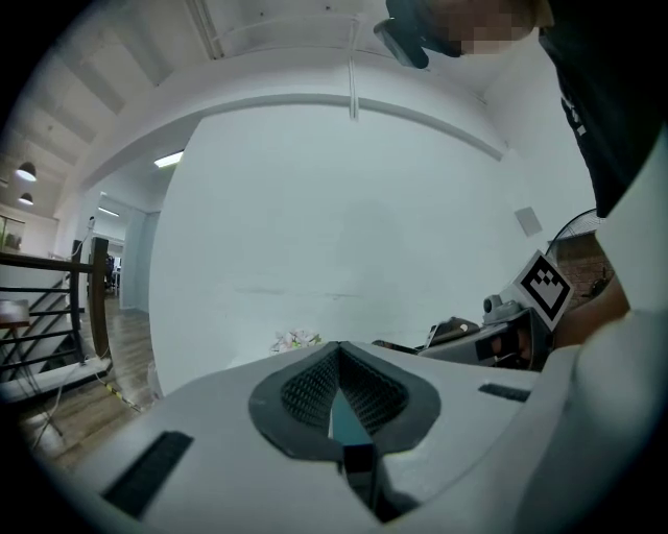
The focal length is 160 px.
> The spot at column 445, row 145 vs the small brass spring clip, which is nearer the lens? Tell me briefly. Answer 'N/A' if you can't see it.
N/A
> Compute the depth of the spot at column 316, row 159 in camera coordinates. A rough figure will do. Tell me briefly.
Maybe 66 centimetres.
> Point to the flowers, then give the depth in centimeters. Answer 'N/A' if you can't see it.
column 299, row 339, 45 centimetres
